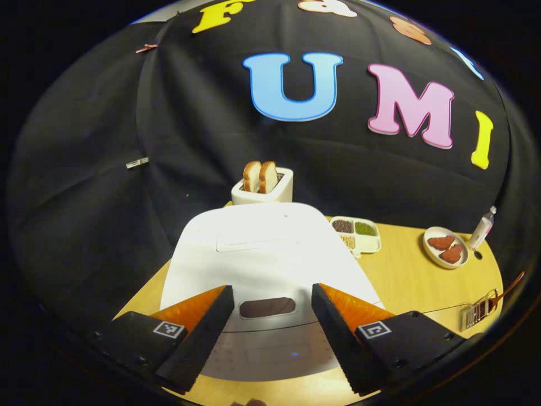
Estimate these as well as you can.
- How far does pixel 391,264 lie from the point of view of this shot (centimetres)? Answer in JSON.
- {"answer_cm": 39.5}
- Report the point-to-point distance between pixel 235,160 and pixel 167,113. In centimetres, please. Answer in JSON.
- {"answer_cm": 38.7}
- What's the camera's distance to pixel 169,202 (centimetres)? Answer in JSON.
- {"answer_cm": 75.4}
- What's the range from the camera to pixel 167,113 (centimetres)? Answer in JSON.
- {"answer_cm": 56.7}
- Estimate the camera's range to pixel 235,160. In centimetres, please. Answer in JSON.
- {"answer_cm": 64.2}
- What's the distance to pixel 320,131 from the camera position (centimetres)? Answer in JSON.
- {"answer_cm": 52.5}
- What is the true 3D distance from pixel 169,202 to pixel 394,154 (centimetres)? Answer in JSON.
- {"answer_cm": 94.8}
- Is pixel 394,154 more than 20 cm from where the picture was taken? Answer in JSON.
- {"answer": true}
